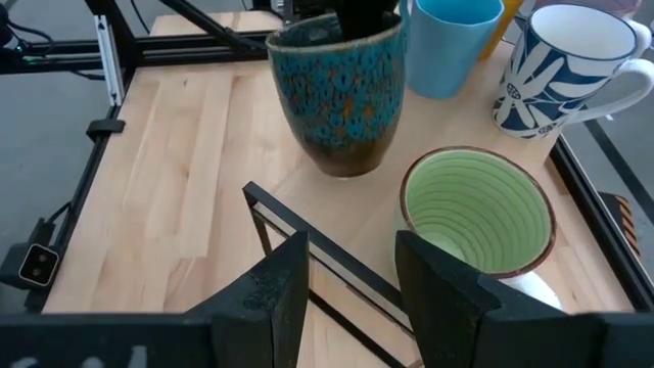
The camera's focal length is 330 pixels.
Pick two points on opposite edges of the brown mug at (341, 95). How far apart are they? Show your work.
Physical size ≈ 8.7 cm
Edge pixels: (279, 98), (402, 94)
Size in the image = √((402 − 279)² + (98 − 94)²) = 123 px
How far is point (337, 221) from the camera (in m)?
0.30
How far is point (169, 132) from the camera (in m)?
0.56
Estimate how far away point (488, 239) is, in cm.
22.9
